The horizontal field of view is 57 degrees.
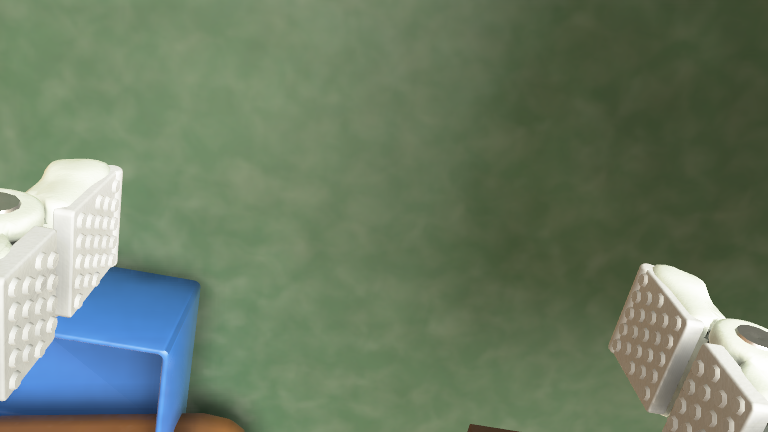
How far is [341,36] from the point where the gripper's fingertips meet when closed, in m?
0.776

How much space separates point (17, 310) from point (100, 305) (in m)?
0.876

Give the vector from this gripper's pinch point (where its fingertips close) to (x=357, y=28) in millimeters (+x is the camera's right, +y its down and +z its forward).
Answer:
(-32, -246, 733)

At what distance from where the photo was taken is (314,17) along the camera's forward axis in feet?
2.875

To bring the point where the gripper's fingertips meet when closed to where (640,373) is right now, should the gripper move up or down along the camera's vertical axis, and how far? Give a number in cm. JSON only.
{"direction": "down", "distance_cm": 2.1}

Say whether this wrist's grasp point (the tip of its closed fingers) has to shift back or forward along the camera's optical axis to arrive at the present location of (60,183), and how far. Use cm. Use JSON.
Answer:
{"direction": "back", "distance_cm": 2.1}

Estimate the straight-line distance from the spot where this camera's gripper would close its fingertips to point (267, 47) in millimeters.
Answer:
788

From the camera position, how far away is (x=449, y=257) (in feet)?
3.326

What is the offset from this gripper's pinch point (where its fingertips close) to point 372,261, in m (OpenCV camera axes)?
(-0.016, 0.054, 0.865)

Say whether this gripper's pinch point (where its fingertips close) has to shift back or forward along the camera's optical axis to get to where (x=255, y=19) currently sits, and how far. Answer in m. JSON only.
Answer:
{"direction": "forward", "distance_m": 0.727}

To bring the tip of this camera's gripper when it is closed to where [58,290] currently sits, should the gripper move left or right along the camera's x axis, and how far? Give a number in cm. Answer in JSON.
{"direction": "left", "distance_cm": 5.8}

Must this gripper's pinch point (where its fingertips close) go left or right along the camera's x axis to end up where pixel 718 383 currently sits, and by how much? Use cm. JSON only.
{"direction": "right", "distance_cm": 5.7}

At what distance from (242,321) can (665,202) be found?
633mm

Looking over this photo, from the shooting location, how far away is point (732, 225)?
0.999m

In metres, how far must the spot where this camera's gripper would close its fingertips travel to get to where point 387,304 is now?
0.902

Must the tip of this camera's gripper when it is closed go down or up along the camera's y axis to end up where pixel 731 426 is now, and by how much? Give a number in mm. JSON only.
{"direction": "down", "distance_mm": 23}

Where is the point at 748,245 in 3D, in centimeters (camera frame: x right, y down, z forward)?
(52.4, 4.2, 101.3)

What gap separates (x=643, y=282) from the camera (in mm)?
149

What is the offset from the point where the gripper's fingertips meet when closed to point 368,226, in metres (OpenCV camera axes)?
(-0.021, 0.004, 0.843)

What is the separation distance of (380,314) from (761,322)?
1.891ft
